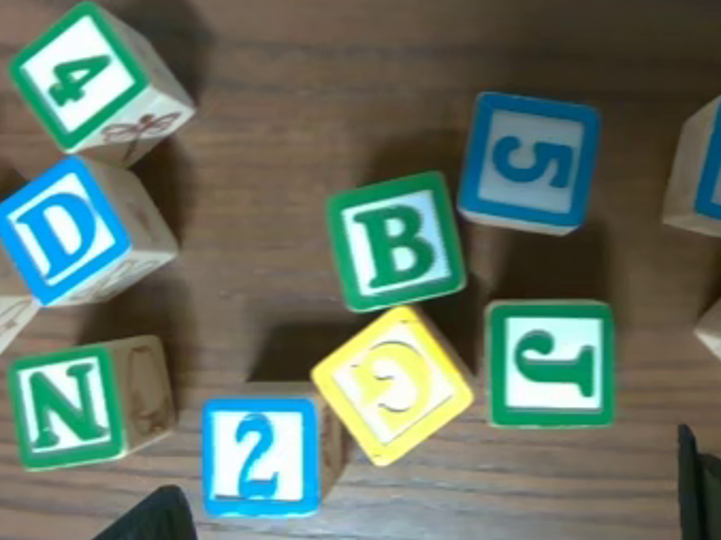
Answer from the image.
**Assuming the lens faces south, is the yellow cube seen at (389, 378) east or west of the blue-topped cube seen at (536, 137)?**
east

**If the yellow cube seen at (389, 378) were knocked directly away from the blue-topped cube seen at (536, 137), would it slide toward the left or right edge of the picture?**
left

